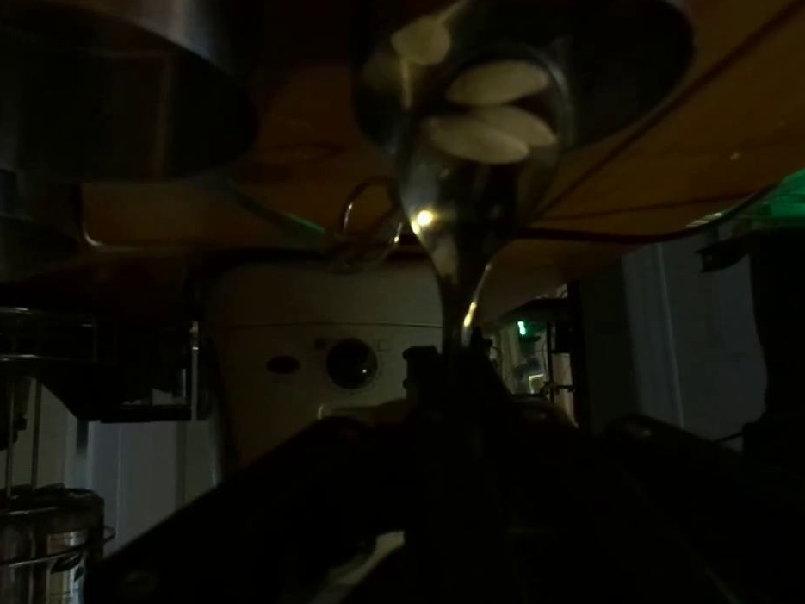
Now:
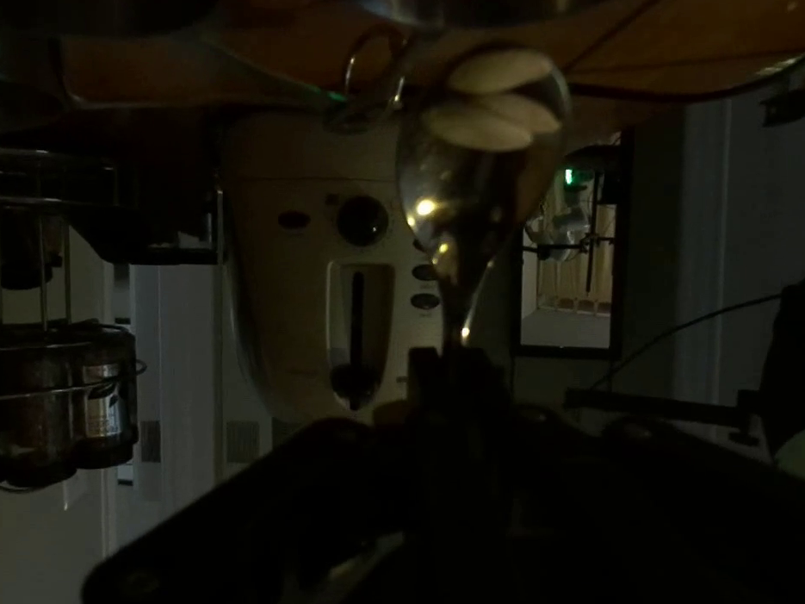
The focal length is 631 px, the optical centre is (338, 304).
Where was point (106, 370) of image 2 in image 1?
[72, 538]
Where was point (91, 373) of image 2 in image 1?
[56, 542]
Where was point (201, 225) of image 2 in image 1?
[176, 380]
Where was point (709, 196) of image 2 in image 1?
[657, 344]
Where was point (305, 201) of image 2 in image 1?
[293, 345]
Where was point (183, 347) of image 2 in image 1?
[142, 519]
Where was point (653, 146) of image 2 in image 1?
[598, 299]
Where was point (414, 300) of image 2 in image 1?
hidden
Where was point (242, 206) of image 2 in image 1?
[229, 353]
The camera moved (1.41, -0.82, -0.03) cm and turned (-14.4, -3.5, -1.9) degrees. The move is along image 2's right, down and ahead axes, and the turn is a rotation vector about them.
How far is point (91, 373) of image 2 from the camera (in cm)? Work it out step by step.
Match in image 1: (56, 542)
Lens distortion: small
With the camera's turn undone = (56, 542) rotated by (14.4, 3.5, 1.9) degrees = (111, 362)
Shift in x = 111 - 91 = 20 px
Pixels from centre = 111 - 338 = -227 px
Depth = (focal length * move right - pixels from centre * move ahead) / shift = (631 * 1.41 - (-227) * (-0.03)) / 20 = (889.71 - 6.81) / 20 = 882.9 / 20 = 44.1 cm
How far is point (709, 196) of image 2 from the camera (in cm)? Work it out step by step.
Match in image 1: (657, 344)
Lens distortion: small
With the camera's turn undone = (657, 344) rotated by (14.4, 3.5, 1.9) degrees = (713, 194)
Shift in x = 713 - 709 = 4 px, too small to triangulate
Depth ~ 202.7 cm
